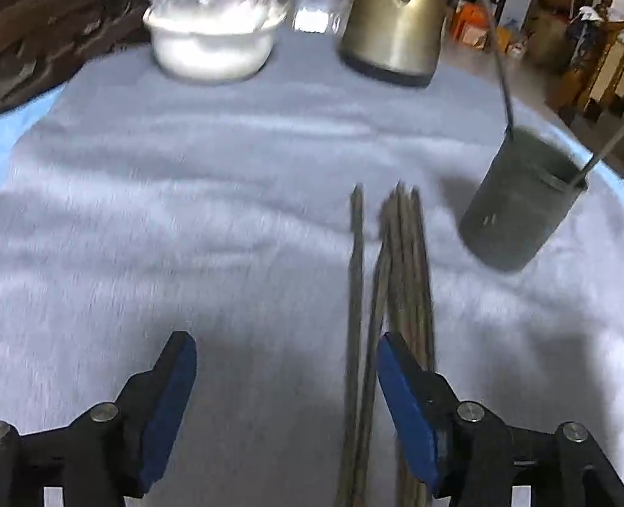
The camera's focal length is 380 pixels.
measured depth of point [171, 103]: 0.375 meters
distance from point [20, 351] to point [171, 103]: 0.305 meters
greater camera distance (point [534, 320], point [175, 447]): Point [534, 320]
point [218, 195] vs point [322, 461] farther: Point [218, 195]
